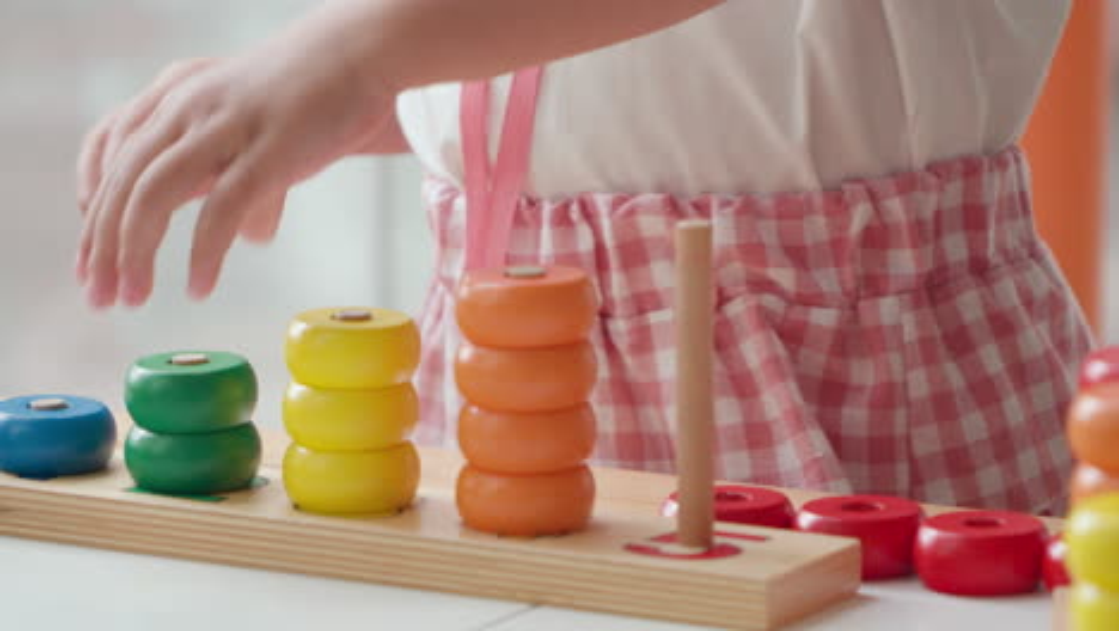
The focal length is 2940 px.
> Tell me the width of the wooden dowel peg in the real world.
0.009 meters
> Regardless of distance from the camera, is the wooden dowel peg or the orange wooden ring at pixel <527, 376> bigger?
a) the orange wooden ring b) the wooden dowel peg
b
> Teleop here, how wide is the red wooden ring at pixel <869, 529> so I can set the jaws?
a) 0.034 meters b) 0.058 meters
a
